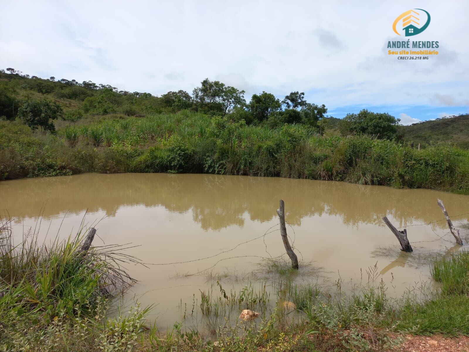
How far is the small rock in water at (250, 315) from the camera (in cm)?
314.6
